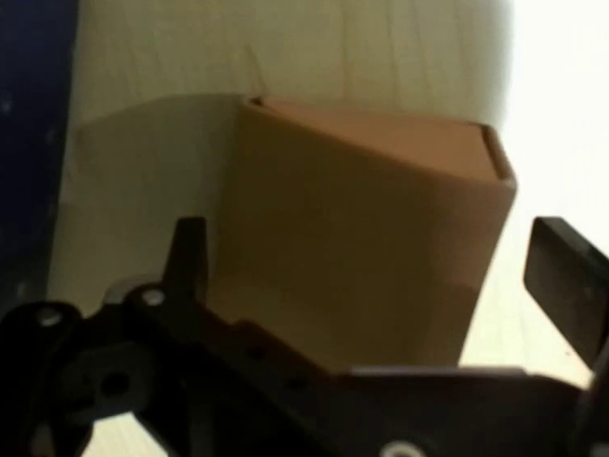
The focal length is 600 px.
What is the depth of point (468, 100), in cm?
17.1
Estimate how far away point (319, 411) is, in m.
0.08
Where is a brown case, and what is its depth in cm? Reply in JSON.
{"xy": [369, 193], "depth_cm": 13.3}
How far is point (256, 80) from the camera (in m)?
0.17
